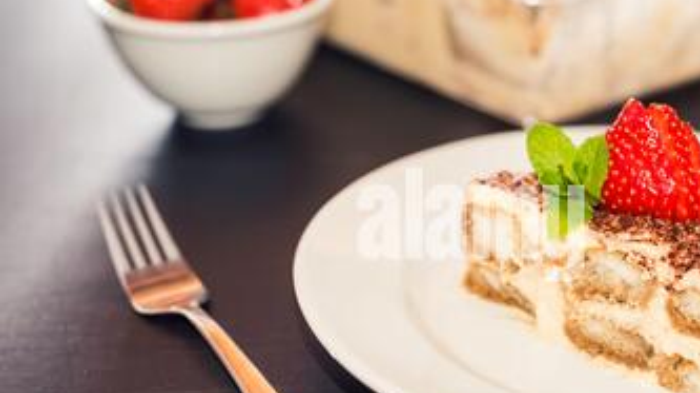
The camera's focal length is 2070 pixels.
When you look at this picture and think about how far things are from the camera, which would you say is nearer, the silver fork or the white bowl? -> silver fork
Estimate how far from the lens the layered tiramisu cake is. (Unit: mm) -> 572
